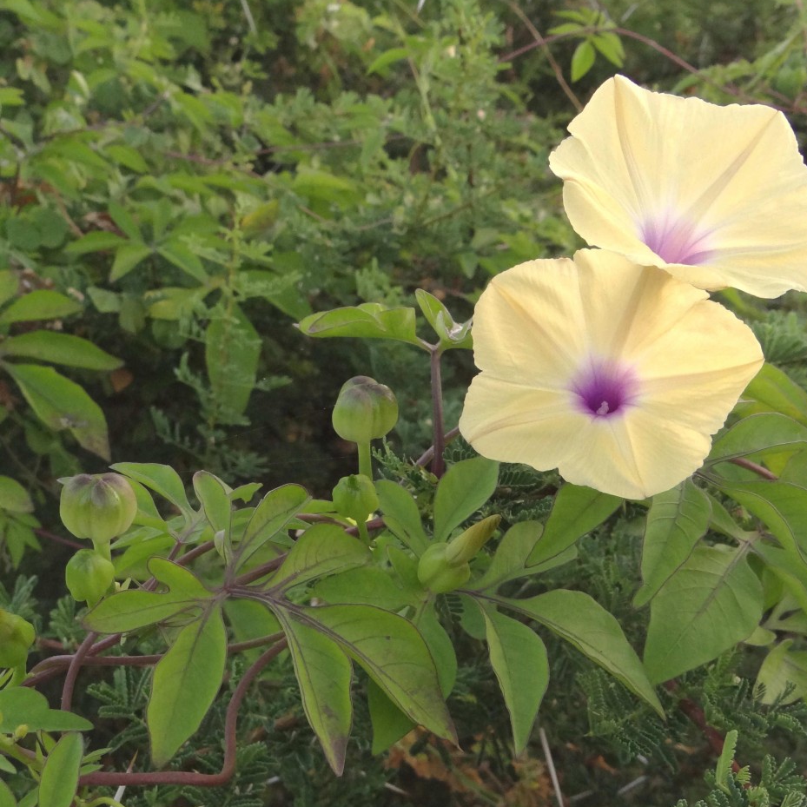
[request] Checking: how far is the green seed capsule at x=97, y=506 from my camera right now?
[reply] The camera is 27.5 centimeters from the green seed capsule at x=97, y=506.
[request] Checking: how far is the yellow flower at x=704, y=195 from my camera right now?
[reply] The camera is 27.5 centimeters from the yellow flower at x=704, y=195.
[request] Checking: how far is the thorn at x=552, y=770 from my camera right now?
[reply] The camera is 36.2 centimeters from the thorn at x=552, y=770.
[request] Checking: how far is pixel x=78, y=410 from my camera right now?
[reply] The camera is 42.4 centimeters from pixel x=78, y=410.
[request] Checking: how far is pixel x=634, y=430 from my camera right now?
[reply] The camera is 25.7 centimeters from pixel x=634, y=430.
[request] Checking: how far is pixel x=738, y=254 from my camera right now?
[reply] The camera is 26.7 centimeters from pixel x=738, y=254.
